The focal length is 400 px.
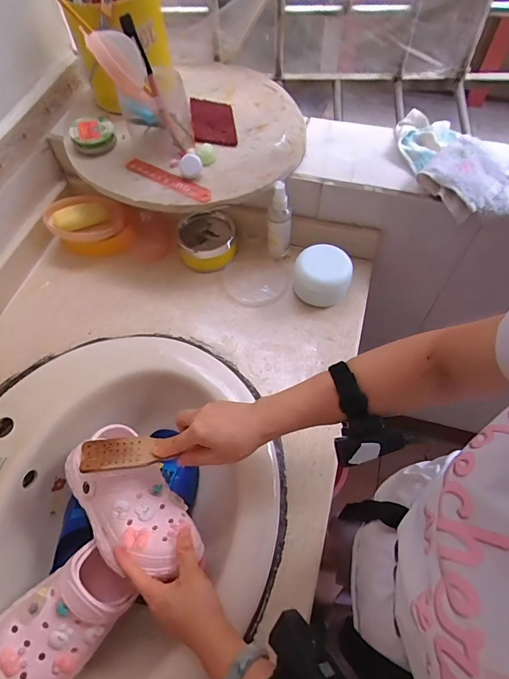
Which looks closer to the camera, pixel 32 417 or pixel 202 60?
pixel 32 417

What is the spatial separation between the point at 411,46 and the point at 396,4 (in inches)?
2.91

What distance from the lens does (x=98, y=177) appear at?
61.7cm

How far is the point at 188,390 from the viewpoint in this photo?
0.61 m

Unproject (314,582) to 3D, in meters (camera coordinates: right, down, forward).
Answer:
(0.070, 0.283, 0.468)

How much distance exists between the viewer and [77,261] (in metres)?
0.72

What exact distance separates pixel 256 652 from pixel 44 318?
22.12 inches

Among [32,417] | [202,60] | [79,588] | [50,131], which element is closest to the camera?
[79,588]

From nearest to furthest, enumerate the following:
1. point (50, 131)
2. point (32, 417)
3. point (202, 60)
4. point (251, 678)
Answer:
point (251, 678) < point (32, 417) < point (50, 131) < point (202, 60)

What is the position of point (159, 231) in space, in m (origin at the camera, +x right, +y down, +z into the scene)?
(-0.166, -0.189, 0.702)

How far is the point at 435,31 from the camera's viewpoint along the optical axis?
0.73 metres

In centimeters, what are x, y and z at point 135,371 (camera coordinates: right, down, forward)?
(-17.4, 4.7, 58.5)

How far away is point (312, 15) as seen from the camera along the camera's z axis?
733 millimetres

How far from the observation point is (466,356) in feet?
1.18

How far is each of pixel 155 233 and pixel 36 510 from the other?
46.6cm

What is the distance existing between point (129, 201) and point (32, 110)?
0.27m

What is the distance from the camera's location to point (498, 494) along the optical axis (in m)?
0.21

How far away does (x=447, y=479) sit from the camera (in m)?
0.25

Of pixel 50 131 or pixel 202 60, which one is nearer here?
pixel 50 131

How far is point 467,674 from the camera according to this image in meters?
0.19

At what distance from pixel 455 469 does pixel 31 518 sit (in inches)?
21.77

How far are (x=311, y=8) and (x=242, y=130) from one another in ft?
0.90
